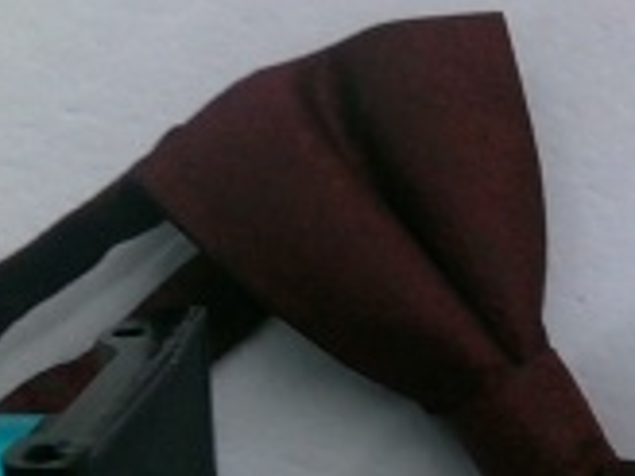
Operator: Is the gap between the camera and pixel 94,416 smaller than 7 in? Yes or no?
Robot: Yes
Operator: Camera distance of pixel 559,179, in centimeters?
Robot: It's 13.0 cm away.
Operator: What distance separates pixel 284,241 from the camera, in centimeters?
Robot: That's 11.2 cm.
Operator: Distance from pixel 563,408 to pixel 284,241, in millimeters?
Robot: They're about 42 mm apart.
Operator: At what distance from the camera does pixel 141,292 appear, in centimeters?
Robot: 13.2 cm from the camera.
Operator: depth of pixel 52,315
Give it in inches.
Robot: Its depth is about 5.2 in.
